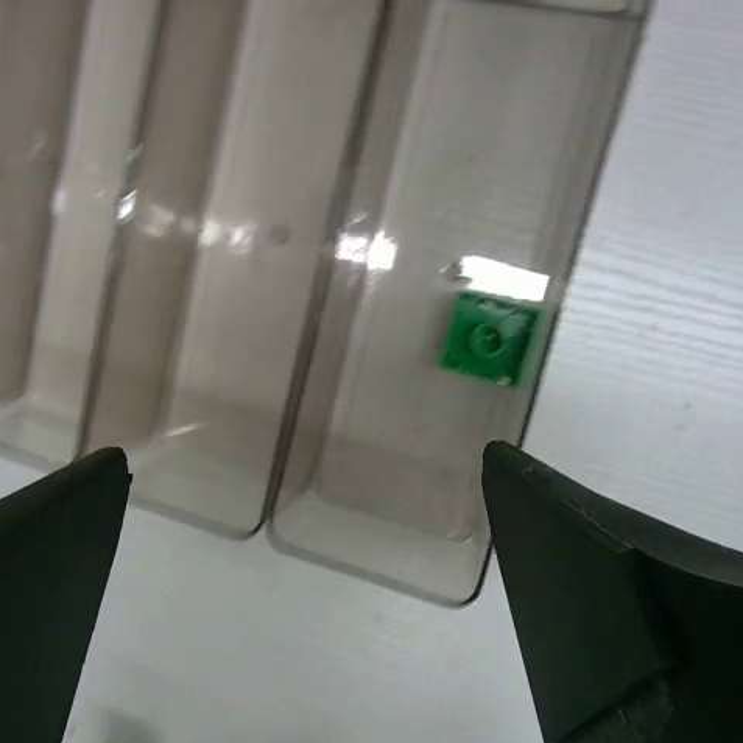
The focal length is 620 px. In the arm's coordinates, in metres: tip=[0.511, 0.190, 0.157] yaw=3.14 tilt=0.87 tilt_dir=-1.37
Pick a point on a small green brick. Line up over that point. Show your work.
Small green brick: at (489, 335)
Going straight down, the gripper lands at: (381, 414)
Gap right in the image ~ 0.046 m
Gap up in the image ~ 0.032 m
Image right, in the arm's axes = (cos(yaw), sin(yaw)) = (cos(3.14), sin(3.14)) = (-1.000, 0.002)
Image up, in the arm's axes = (-sin(yaw), cos(yaw)) = (-0.002, -1.000)
Move = gap right * image right + gap up * image up = 0.046 * (-1.000, 0.002) + 0.032 * (-0.002, -1.000) = (-0.046, -0.032) m
New position = tip + move = (0.511, 0.190) + (-0.046, -0.032) = (0.465, 0.158) m
Distance to move = sqrt((-0.046)**2 + (-0.032)**2) = 0.056 m
Already lined up (within 0.02 m)? 0.056 >= 0.02, so no
